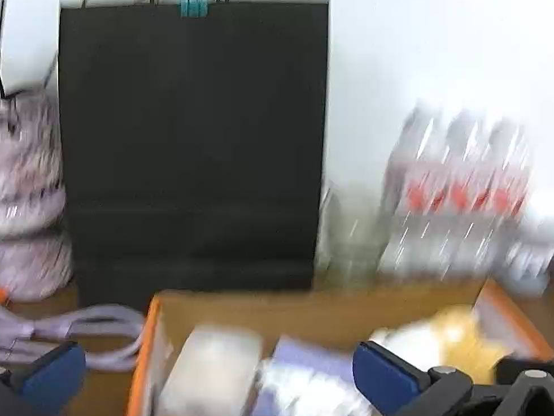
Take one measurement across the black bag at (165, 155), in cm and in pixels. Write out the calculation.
Actual span ≈ 24.4 cm
Edge pixels: (63, 158), (322, 151)
Apparent span = sqrt((322 - 63)^2 + (158 - 151)^2) = 259 px
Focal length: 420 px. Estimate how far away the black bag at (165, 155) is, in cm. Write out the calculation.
Depth = focal length * actual span / apparent span = 420 * 24.4 / 259 = 39.6 cm
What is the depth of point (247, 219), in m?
0.406
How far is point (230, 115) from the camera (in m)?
0.368
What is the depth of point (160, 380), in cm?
32.1
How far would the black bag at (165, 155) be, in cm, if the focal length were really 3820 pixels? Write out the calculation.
Depth = focal length * actual span / apparent span = 3820 * 24.4 / 259 = 359.9 cm
